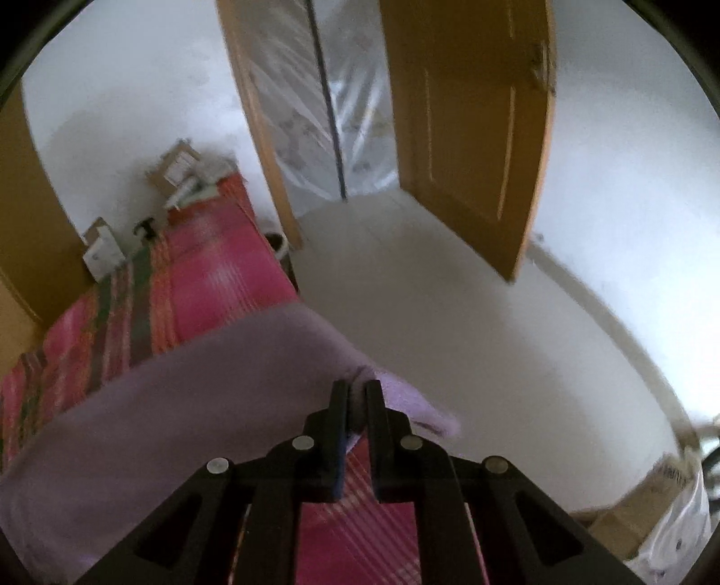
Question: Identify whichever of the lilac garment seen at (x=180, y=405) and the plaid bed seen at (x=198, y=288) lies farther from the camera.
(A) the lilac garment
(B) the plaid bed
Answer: B

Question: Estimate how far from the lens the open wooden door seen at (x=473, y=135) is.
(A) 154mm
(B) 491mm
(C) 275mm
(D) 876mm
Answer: D

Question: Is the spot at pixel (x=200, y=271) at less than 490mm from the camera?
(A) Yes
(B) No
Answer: A

